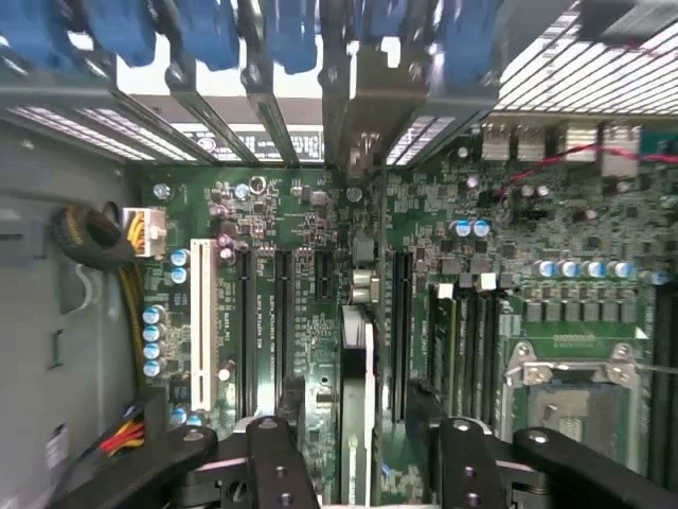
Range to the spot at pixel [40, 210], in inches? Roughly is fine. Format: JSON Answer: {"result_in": 6}
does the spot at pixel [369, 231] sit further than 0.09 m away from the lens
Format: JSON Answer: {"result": true}
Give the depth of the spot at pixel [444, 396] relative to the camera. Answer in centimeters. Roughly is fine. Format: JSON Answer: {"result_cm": 22}
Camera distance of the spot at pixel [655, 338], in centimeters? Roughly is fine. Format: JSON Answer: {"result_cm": 23}
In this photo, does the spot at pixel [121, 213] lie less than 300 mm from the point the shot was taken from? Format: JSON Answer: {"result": true}
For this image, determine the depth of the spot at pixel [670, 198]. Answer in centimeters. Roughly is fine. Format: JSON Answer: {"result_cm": 22}
